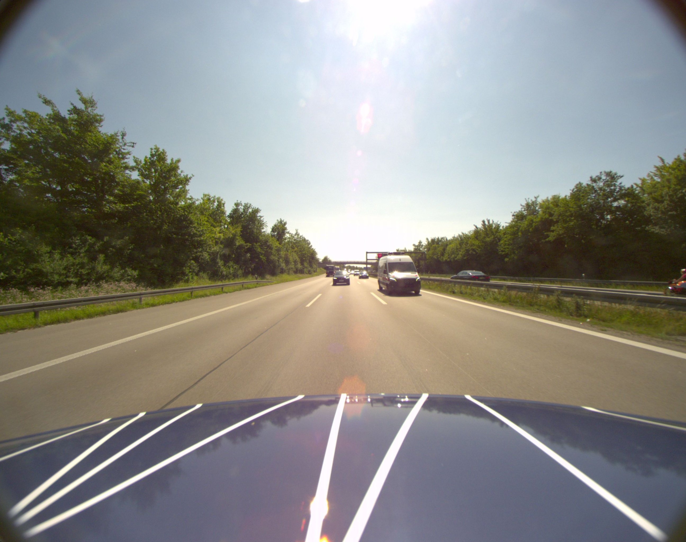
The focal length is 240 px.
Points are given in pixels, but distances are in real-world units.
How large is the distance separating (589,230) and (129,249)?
43.9 metres

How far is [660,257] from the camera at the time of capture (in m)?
22.7

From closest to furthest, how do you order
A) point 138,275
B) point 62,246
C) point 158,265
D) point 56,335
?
point 56,335 → point 62,246 → point 138,275 → point 158,265

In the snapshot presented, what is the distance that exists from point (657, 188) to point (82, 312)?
1747 inches

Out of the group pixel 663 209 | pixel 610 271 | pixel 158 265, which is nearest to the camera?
pixel 158 265

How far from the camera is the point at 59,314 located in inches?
356

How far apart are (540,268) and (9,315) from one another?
49880 millimetres

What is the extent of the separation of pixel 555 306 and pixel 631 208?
97.5 ft

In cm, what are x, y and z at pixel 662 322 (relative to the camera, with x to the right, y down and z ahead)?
(733, 112, 555)

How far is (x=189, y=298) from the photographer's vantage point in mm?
15547

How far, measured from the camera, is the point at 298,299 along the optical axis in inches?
576

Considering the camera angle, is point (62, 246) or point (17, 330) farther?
point (62, 246)

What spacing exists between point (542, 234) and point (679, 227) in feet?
47.1

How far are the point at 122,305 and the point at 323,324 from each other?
12.3 m

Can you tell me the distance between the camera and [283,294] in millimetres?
18618

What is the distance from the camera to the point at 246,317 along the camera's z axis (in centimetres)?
937

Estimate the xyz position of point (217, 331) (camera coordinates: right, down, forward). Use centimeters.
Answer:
(-377, 171, 716)

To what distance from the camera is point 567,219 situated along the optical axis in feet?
95.4

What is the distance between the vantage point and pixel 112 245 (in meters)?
15.1

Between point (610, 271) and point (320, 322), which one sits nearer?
point (320, 322)

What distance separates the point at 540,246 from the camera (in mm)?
36397

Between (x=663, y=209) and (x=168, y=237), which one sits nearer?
(x=168, y=237)

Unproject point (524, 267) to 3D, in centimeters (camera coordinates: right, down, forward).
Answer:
(3001, -98, 3999)
